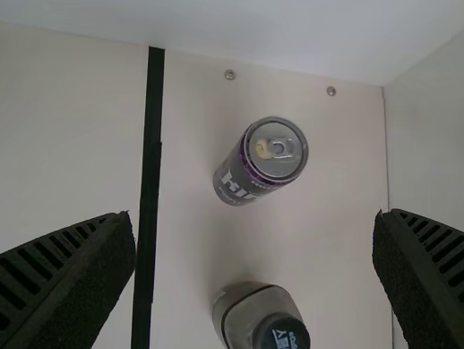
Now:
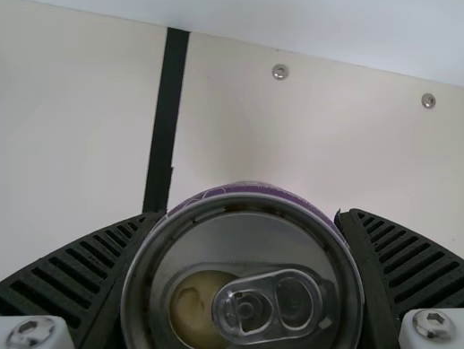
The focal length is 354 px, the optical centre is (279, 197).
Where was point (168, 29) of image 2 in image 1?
[149, 47]
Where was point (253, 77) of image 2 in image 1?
[211, 79]
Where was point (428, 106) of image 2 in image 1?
[332, 94]
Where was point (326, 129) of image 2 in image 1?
[265, 112]
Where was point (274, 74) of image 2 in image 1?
[226, 77]
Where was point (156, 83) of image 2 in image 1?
[143, 84]
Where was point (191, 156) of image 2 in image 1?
[173, 134]
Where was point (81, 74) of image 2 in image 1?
[88, 80]
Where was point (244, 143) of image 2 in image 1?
[210, 124]
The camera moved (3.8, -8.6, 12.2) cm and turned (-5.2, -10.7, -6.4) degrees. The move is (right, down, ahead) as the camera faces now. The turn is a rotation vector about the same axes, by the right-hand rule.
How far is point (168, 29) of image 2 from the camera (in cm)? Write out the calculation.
In image 1: (149, 47)
Lens distortion: small
With the camera's turn undone = (149, 47) rotated by (5.2, 10.7, 6.4) degrees = (235, 5)
Parallax in x = 235 - 168 = 67 px
Pixels from centre = 235 - 279 = -44 px
Depth = (focal length × move right - pixels from centre × move ahead) / parallax = (354 × 3.8 - (-44) × 12.2) / 67 = (1345.2 - (-536.8)) / 67 = 1882 / 67 = 28.1 cm
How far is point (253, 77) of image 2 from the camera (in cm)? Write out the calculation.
In image 1: (211, 79)
Lens distortion: small
With the camera's turn undone = (211, 79) rotated by (5.2, 10.7, 6.4) degrees = (292, 41)
Parallax in x = 292 - 253 = 39 px
Pixels from centre = 292 - 279 = 13 px
Depth = (focal length × move right - pixels from centre × move ahead) / parallax = (354 × 3.8 - 13 × 12.2) / 39 = (1345.2 - 158.6) / 39 = 1186.6 / 39 = 30.4 cm
